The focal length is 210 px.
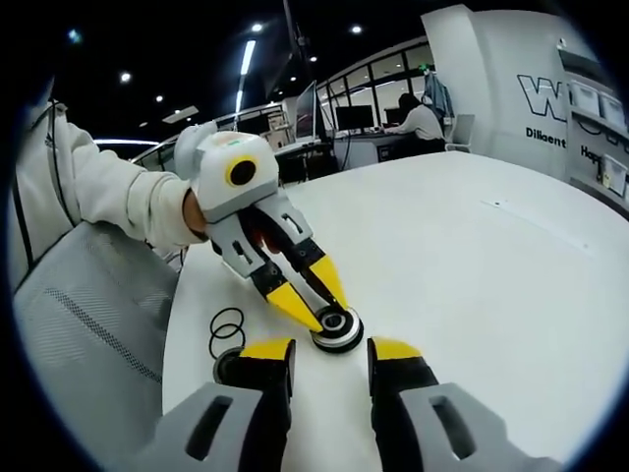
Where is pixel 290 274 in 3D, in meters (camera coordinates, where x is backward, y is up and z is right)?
(-0.250, -0.041, -0.041)

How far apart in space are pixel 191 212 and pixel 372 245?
222mm

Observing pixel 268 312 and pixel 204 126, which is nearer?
pixel 204 126

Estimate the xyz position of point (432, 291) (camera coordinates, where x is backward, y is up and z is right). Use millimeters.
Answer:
(-182, -50, 108)

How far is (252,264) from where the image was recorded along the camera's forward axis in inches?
6.11

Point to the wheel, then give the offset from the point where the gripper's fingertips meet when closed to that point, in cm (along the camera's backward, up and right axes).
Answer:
[335, 331], offset (-2.2, -0.7, 0.5)

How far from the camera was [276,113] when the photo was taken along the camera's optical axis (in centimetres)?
484.3

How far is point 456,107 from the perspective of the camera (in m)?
1.564

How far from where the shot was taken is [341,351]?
5.77 inches

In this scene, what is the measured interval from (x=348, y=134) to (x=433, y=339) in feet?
8.796

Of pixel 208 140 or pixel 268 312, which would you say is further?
pixel 268 312

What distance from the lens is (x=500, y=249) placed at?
0.203 metres

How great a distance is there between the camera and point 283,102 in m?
4.761

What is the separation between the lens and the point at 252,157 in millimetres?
141

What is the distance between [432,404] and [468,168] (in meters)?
0.729

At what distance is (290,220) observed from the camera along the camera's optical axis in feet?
0.613

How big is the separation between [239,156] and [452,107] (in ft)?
8.266
